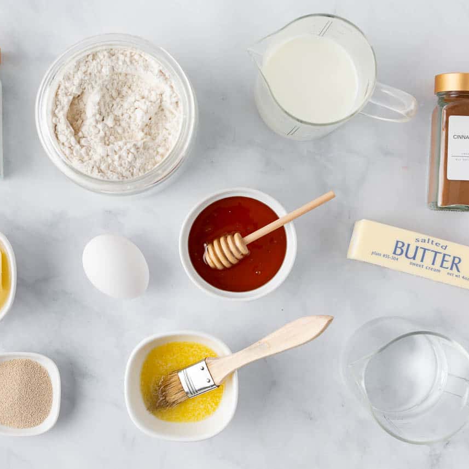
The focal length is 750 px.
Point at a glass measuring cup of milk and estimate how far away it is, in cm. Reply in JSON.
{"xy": [320, 79], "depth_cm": 56.0}
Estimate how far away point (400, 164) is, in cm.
61.9
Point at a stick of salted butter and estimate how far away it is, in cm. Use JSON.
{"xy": [426, 256], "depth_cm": 59.3}
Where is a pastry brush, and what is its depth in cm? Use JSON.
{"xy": [233, 361], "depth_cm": 57.0}
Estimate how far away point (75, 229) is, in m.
0.615
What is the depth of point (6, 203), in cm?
61.5
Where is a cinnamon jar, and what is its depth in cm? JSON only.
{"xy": [461, 143], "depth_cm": 58.3}
